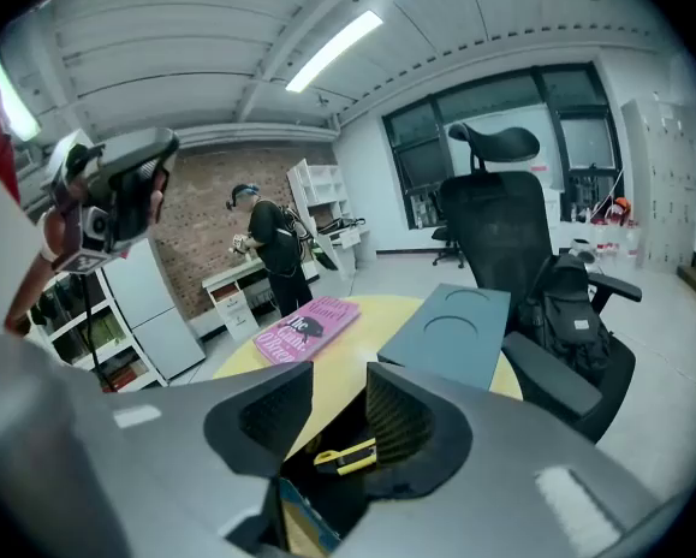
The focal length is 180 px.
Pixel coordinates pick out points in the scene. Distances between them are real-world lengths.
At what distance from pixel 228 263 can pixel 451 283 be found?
2778 mm

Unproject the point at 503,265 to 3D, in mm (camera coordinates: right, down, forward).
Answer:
(480, -39, 464)

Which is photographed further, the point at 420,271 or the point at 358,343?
the point at 420,271

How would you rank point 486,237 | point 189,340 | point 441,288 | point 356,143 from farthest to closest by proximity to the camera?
point 356,143
point 189,340
point 486,237
point 441,288

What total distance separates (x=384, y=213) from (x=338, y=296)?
1.85 m

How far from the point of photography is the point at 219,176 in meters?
1.92

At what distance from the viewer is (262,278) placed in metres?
2.44

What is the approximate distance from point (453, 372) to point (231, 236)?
106.53 inches

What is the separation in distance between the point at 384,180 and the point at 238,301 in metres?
2.88

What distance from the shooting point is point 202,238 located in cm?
189.0

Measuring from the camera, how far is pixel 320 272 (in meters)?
3.13

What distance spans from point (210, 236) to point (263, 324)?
1345 mm

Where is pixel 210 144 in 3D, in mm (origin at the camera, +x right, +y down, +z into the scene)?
(-1871, -1839, 1744)

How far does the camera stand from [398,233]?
3.19 m

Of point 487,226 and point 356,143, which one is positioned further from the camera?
point 356,143

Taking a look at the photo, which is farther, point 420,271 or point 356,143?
point 356,143

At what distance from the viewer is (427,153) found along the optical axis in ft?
8.10

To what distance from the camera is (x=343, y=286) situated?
8.364ft

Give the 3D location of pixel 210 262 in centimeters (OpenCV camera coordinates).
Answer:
(-178.1, -20.2, 199.9)

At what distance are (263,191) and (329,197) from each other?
43.61 inches

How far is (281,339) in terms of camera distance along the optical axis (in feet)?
1.26

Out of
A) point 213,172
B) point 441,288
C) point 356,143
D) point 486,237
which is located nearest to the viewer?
point 441,288

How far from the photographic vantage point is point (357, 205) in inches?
134.49
